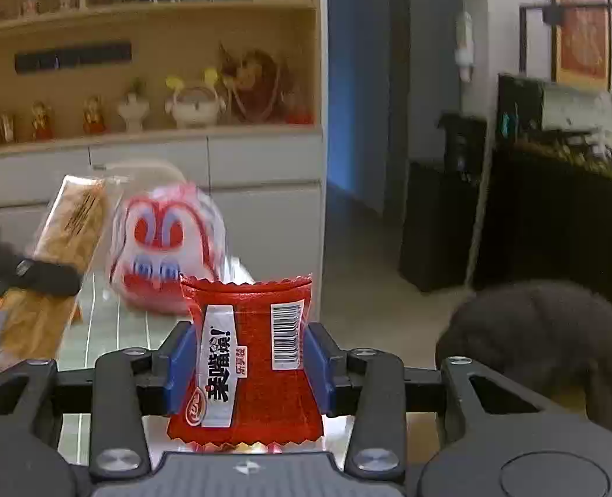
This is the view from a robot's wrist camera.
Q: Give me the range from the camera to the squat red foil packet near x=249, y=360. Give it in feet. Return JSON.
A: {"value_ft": 0.5}
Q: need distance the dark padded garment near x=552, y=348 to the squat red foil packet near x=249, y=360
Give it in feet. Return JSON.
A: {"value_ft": 1.9}
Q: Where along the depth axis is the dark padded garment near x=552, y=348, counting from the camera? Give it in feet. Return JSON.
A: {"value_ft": 1.9}
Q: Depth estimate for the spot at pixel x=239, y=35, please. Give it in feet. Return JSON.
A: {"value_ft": 5.4}
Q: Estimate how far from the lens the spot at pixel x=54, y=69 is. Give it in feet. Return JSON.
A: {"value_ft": 4.7}
